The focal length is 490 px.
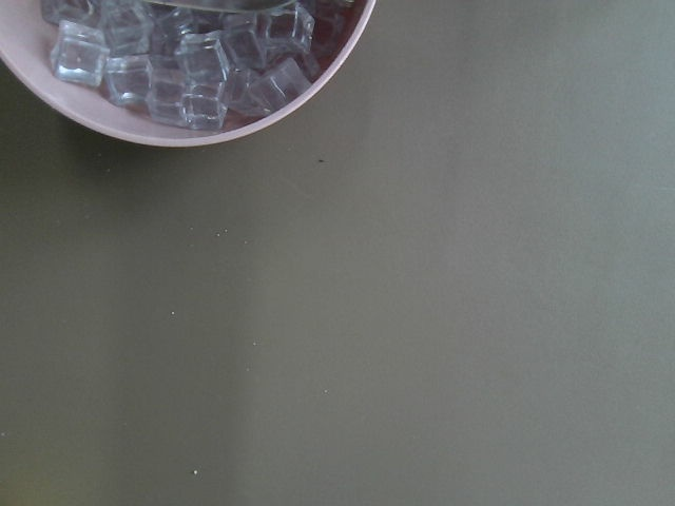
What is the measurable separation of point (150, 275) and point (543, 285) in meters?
0.270

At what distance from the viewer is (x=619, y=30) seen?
32.0cm

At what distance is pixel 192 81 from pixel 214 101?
16 millimetres

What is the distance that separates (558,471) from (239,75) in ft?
1.119

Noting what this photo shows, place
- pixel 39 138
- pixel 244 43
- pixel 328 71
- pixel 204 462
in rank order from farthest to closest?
pixel 204 462
pixel 39 138
pixel 244 43
pixel 328 71

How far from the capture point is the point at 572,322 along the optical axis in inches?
13.35

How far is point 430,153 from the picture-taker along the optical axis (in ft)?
1.071

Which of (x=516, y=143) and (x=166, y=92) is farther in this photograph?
(x=516, y=143)

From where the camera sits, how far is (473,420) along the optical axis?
1.133ft

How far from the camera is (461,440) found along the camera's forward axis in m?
0.347

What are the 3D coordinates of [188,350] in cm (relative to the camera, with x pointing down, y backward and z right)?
(6.9, -33.9, -10.5)

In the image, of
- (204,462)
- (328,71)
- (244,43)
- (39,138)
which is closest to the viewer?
(328,71)

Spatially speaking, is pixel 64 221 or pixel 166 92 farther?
pixel 64 221

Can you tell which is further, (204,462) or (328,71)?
(204,462)

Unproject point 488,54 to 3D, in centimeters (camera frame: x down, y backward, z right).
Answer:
(-13.0, -32.1, 9.9)

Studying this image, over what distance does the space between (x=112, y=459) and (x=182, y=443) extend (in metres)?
0.052

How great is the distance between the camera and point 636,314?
0.339 metres

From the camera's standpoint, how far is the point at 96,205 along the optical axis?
0.328 metres

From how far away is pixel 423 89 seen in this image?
1.057 feet

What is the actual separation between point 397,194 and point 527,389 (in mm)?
166

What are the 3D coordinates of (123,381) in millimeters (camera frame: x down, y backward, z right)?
(91, -340, -150)

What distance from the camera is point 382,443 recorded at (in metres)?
0.346

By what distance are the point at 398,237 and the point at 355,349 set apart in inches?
3.27
